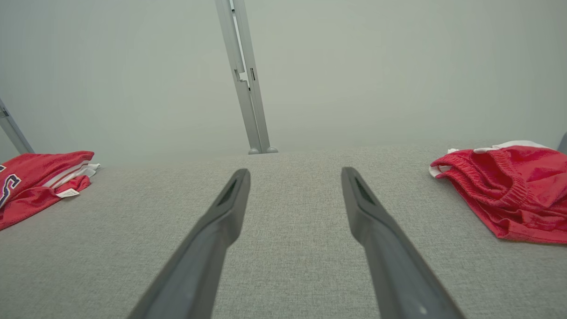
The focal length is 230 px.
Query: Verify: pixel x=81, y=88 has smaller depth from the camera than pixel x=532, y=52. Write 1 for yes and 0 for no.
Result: 0
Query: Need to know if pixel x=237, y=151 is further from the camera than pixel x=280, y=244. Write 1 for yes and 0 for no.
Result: 1
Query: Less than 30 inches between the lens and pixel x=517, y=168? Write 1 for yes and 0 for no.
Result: 1
